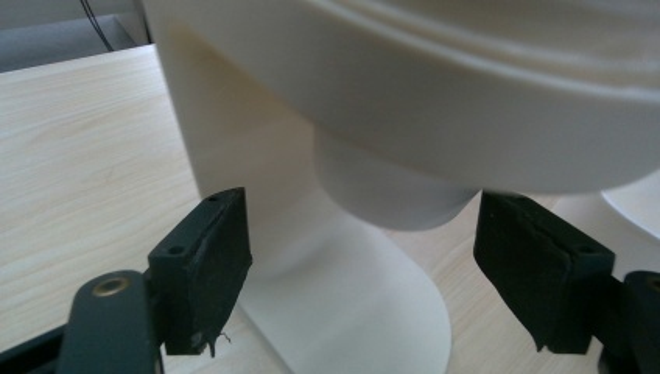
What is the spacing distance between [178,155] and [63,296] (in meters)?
0.13

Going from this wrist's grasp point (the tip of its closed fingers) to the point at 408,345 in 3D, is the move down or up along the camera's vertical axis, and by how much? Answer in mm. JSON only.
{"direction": "down", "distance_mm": 82}

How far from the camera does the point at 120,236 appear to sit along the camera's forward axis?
234 mm

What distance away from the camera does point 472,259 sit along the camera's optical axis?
0.799 ft

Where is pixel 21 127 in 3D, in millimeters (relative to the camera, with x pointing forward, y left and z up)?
(299, 275, 54)

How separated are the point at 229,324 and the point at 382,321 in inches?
3.52

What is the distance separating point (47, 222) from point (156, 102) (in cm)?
15.4

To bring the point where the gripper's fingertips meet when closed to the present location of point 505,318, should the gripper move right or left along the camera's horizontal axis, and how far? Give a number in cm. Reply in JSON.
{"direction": "right", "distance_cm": 10.3}

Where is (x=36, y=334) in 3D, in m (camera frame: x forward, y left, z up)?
(0.191, 0.167, -0.084)

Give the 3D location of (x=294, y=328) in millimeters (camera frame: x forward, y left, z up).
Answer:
(191, 20, -79)

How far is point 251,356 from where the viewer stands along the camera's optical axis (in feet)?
0.61

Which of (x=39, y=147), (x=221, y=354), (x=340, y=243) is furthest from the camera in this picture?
(x=39, y=147)

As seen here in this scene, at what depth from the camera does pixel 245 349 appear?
190mm

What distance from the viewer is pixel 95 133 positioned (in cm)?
30.2

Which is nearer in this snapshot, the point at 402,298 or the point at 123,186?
the point at 402,298

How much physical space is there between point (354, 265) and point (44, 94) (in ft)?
1.16

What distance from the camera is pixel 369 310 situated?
0.660ft

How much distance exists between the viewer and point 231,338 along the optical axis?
0.632ft

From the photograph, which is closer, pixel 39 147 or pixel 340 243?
pixel 340 243

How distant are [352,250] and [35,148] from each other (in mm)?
279

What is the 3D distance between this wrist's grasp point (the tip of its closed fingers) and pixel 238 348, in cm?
12.8

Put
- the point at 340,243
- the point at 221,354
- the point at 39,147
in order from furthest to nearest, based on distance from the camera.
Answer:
1. the point at 39,147
2. the point at 340,243
3. the point at 221,354

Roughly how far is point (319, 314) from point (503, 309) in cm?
12.3

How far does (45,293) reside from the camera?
0.21 meters

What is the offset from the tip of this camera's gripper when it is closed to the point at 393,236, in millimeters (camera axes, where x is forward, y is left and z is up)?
(138, -37, -29)

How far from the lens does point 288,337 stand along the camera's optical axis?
18.7 cm

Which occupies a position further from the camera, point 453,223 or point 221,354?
point 453,223
